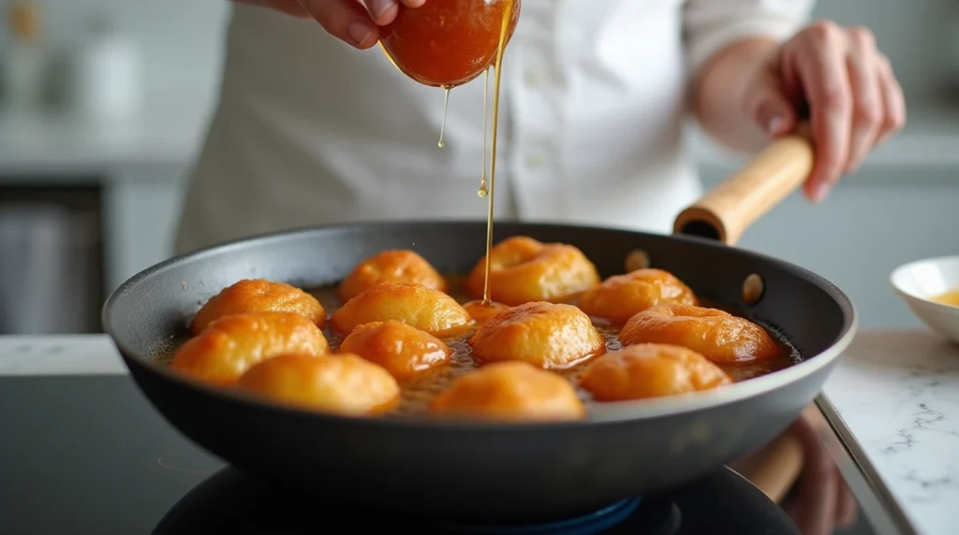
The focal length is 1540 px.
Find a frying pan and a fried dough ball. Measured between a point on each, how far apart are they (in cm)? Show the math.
Frying pan: pixel (500, 451), depth ≈ 48.3 cm
Fried dough ball: pixel (700, 333), depth ≈ 61.5 cm
Offset across the image ≈ 8.8 cm
Depth offset = 61.5 - 48.3 = 13.2 cm
Distance = √(offset across the image² + depth offset²) = √(8.8² + 13.2²) = 15.9 cm
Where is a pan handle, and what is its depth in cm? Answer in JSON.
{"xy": [750, 191], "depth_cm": 76.6}
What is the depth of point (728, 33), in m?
1.000
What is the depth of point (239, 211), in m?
0.986
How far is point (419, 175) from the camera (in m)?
0.937
